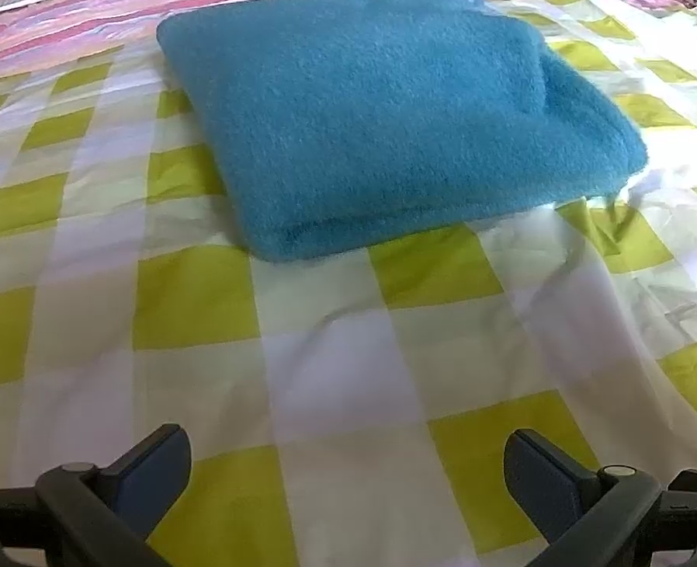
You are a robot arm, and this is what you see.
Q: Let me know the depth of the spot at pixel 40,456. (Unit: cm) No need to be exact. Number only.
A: 20
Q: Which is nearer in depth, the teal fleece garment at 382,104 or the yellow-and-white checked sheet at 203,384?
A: yellow-and-white checked sheet
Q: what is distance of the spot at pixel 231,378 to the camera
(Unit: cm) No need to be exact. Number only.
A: 23
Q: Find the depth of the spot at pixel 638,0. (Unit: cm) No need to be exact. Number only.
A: 72
